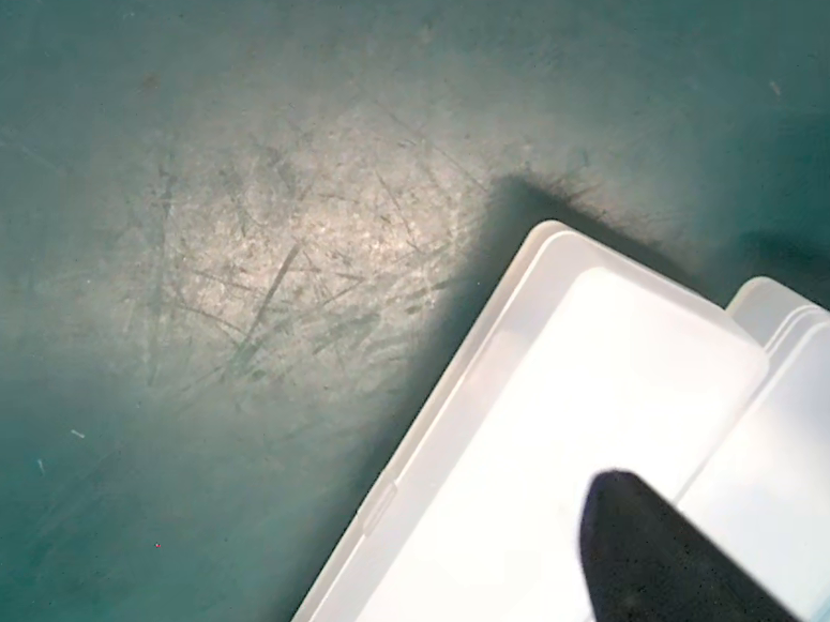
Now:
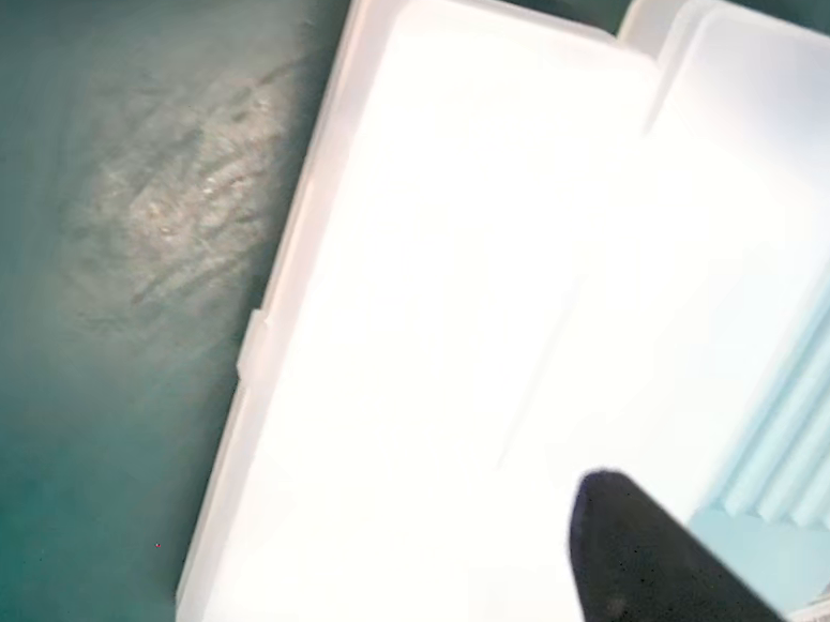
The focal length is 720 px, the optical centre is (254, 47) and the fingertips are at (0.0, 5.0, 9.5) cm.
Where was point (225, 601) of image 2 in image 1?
out of view
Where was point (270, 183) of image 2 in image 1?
[417, 365]
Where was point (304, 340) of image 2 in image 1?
[435, 516]
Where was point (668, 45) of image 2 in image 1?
[775, 339]
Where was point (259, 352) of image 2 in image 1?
[384, 509]
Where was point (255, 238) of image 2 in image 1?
[394, 407]
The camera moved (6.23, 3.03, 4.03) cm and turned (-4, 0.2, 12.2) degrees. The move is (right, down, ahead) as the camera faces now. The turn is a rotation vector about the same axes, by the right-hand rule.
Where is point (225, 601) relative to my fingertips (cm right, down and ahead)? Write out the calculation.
Match in image 1: out of view, so can't triangulate
Depth by eye ≈ 19.7 cm
Right of the camera ≈ -0.8 cm
Down from the camera ≈ 14.2 cm
From the fingertips = (right, down, depth) − fingertips = (-0.8, 14.2, 19.7) − (0.0, 5.0, 9.5) = (-0.8, 9.2, 10.2) cm
Between the fingers? no
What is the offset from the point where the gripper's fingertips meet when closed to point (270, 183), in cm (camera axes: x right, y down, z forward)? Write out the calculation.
Match in image 1: (417, 365)
Lens distortion: small
With the camera's turn undone = (417, 365) rotated by (4, -0.2, -12.2) degrees = (467, 267)
Parallax in x = 467 − 270 = 197 px
Pixels from centre = 467 − 254 = 213 px
Depth = (focal length × move right − pixels from centre × move ahead) ÷ parallax = (720 × 6.23 − 213 × 4.03) ÷ 197 = (4485.6 − 858.39) ÷ 197 = 3627.21 ÷ 197 = 18.4 cm
Right of the camera ≈ 0.4 cm
Down from the camera ≈ 3.2 cm
From the fingertips = (right, down, depth) − fingertips = (0.4, 3.2, 18.4) − (0.0, 5.0, 9.5) = (0.4, -1.8, 8.9) cm
Between the fingers? no
